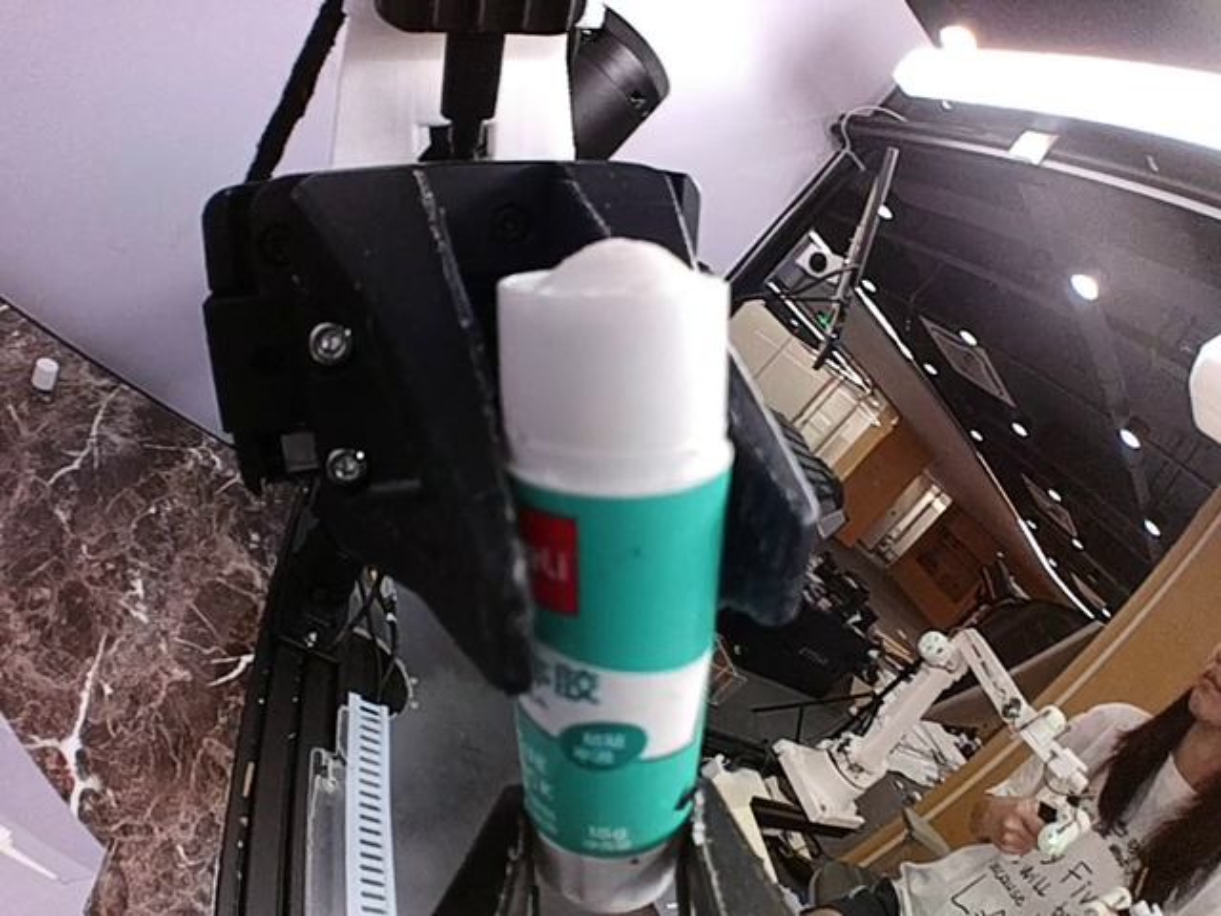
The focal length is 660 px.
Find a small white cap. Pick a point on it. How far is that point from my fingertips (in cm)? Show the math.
Where the fingertips would meet: at (609, 807), depth ≈ 9.2 cm
Small white cap: at (613, 334), depth ≈ 5.5 cm
Ahead = object depth - fingertip depth = 5.5 - 9.2 = -3.7 cm
Right of the fingertips ≈ -0.1 cm
Down from the fingertips ≈ -6.5 cm
Distance = √(ahead² + right² + down²) = √((-3.7)² + (-0.1)² + (-6.5)²) = 7.5 cm
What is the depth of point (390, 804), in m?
0.443
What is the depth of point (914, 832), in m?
1.319
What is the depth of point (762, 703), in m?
3.181
